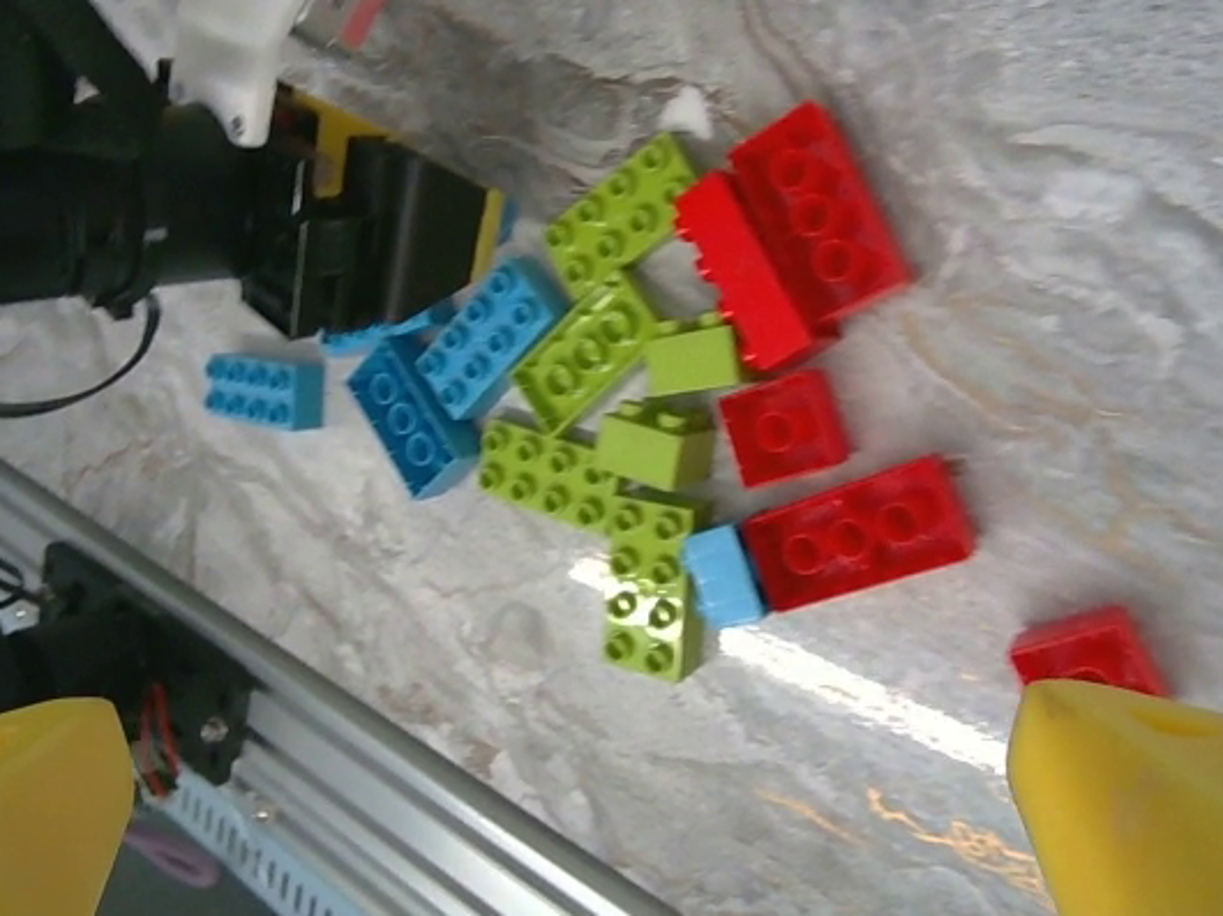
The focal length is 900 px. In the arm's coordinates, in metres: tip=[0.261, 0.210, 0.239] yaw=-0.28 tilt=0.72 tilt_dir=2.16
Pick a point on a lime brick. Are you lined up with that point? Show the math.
Lime brick: at (619, 222)
Spot straight below the gripper: (955, 502)
Gap right in the image ≈ -0.115 m
Gap up in the image ≈ 0.097 m
Image right, in the arm's axes = (cos(yaw), sin(yaw)) = (cos(-0.28), sin(-0.28)) = (0.961, -0.276)
Image up, in the arm's axes = (-sin(yaw), cos(yaw)) = (0.276, 0.961)
Move = gap right × image right + gap up × image up = -0.115 × (0.961, -0.276) + 0.097 × (0.276, 0.961) = (-0.084, 0.125) m
New position = tip + move = (0.261, 0.210) + (-0.084, 0.125) = (0.177, 0.335) m
Distance to move = √((-0.084)² + 0.125²) = 0.151 m
Lined up (within 0.02 m)? 0.151 ≥ 0.02, so no
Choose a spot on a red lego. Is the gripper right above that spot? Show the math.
Red lego: at (896, 522)
Spot straight below the gripper: (955, 502)
Gap right in the image ≈ -0.017 m
Gap up in the image ≈ -0.007 m
Image right, in the arm's axes = (cos(yaw), sin(yaw)) = (cos(-0.28), sin(-0.28)) = (0.961, -0.276)
Image up, in the arm's axes = (-sin(yaw), cos(yaw)) = (0.276, 0.961)
Move = gap right × image right + gap up × image up = -0.017 × (0.961, -0.276) + (-0.007) × (0.276, 0.961) = (-0.018, -0.002) m
New position = tip + move = (0.261, 0.210) + (-0.018, -0.002) = (0.243, 0.208) m
Distance to move = √((-0.018)² + (-0.002)²) = 0.018 m
Lined up (within 0.02 m)? 0.018 < 0.02, so yes
